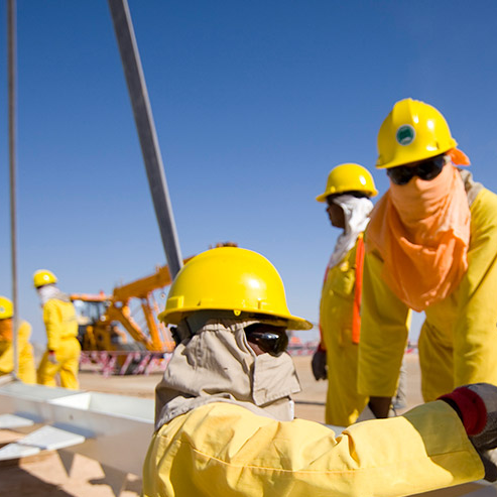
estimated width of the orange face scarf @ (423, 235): 30 centimeters
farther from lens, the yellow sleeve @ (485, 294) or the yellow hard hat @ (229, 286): the yellow sleeve
